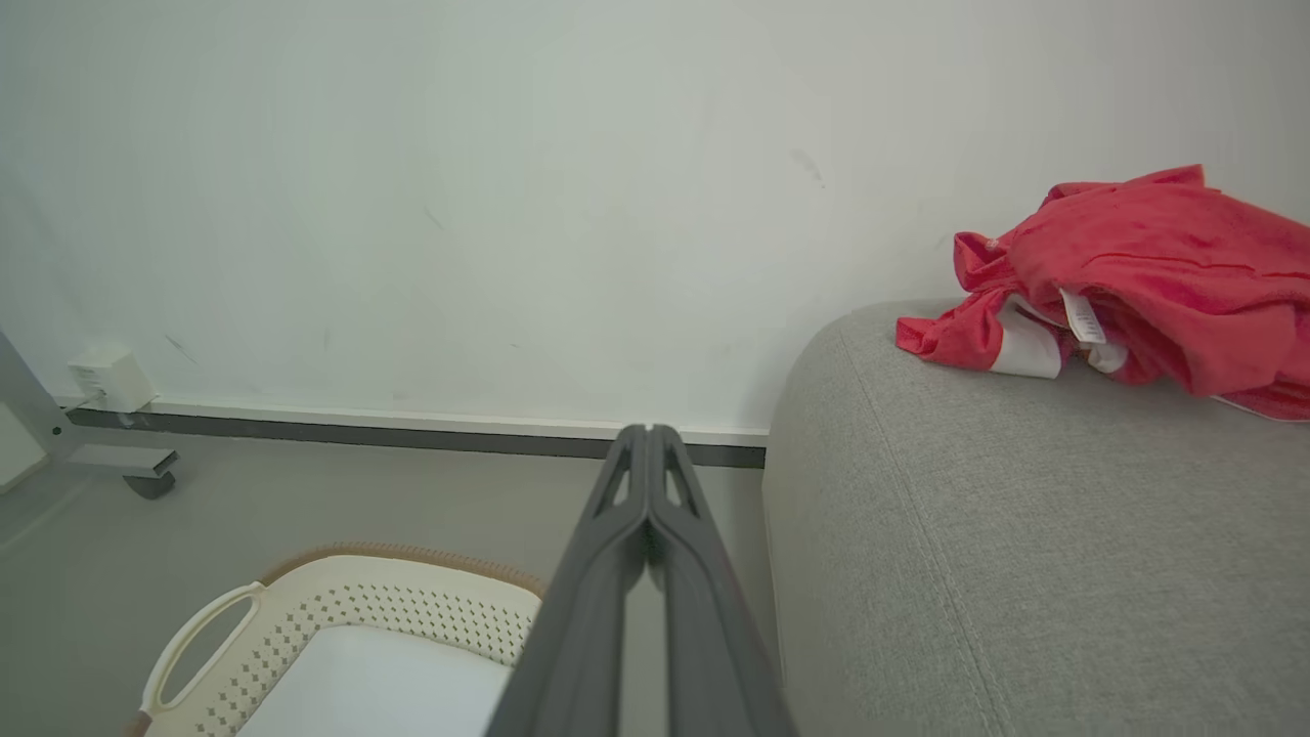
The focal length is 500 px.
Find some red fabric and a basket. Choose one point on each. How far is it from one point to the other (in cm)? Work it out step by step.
Red fabric: pixel (1184, 262), depth ≈ 24.1 cm
Basket: pixel (443, 597), depth ≈ 48.3 cm
Difference in the image plane ≈ 54.6 cm
Depth difference = 48.3 - 24.1 = 24.2 cm
Total distance = sqrt(difference in the image plane^2 + depth difference^2) = sqrt(54.6^2 + 24.2^2) = 59.7 cm
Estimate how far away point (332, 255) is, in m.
0.634
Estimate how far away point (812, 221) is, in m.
0.548
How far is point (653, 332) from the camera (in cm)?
65.0
